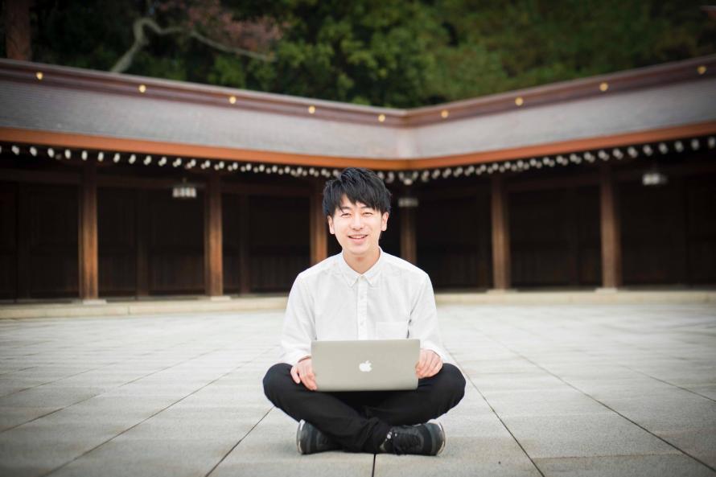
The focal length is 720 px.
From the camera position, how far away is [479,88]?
2659 cm

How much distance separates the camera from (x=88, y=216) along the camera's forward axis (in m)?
13.7

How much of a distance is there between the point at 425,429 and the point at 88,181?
39.0 ft

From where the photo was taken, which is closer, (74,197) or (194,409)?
(194,409)

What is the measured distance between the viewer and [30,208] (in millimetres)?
15000

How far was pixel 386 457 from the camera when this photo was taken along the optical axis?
11.2 ft

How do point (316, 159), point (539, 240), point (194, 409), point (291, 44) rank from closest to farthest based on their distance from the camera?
point (194, 409), point (316, 159), point (539, 240), point (291, 44)

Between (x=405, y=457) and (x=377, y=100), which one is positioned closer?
(x=405, y=457)

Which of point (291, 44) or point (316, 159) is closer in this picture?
point (316, 159)

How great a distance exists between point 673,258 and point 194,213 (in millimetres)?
11171

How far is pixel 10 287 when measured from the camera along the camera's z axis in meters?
15.0

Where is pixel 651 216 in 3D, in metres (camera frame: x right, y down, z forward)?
(6.76, -0.50, 16.59)

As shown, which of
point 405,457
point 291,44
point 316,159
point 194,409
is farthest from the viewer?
point 291,44

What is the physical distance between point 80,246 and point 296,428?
35.3 ft

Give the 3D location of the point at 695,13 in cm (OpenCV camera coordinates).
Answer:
(1211, -809, 2583)

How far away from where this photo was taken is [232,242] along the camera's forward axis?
17.5 m

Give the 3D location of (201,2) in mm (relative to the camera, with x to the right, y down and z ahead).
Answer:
(-5532, -8334, 25438)

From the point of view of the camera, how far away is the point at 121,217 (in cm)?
1623

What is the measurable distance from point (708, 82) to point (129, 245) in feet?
42.2

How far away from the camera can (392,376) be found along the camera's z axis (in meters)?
3.30

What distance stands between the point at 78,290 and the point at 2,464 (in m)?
13.6

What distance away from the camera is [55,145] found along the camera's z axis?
491 inches

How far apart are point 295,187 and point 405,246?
3.12m
